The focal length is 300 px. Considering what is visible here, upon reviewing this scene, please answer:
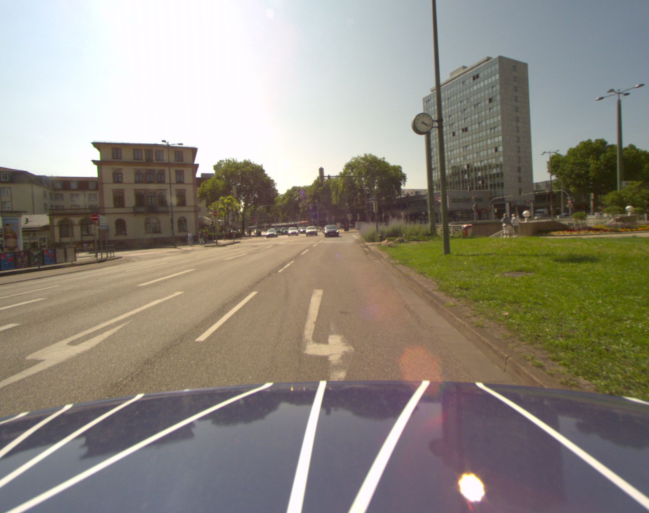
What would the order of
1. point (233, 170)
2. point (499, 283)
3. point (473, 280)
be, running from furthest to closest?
point (233, 170) → point (473, 280) → point (499, 283)

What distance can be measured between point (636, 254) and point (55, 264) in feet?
82.9

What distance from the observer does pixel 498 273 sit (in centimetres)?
752

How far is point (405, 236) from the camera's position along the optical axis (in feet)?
64.8

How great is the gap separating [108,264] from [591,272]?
77.8ft

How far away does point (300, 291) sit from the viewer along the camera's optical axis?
7.78 m

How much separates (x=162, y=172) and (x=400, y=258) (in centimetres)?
4850

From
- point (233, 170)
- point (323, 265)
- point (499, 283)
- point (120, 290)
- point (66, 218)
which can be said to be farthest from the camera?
point (233, 170)

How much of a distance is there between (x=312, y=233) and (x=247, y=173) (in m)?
38.1

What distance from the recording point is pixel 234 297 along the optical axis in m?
7.31

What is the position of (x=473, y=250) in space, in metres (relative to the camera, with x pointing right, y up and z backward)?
(5.52, 0.27, -11.28)

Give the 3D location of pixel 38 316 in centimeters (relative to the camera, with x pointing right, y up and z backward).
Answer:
(-588, -121, -639)

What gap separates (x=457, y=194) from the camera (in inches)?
3078

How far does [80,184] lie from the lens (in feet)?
245

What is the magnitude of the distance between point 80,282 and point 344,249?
1281 cm

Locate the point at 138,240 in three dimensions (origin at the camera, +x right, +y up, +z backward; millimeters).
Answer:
(-29009, 2613, -47258)

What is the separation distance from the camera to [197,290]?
323 inches

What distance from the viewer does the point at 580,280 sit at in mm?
6025

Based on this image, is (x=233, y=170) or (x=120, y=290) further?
(x=233, y=170)

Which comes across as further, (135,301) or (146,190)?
(146,190)

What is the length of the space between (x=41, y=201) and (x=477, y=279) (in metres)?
88.2

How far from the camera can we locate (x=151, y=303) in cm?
697

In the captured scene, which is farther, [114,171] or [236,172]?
[236,172]
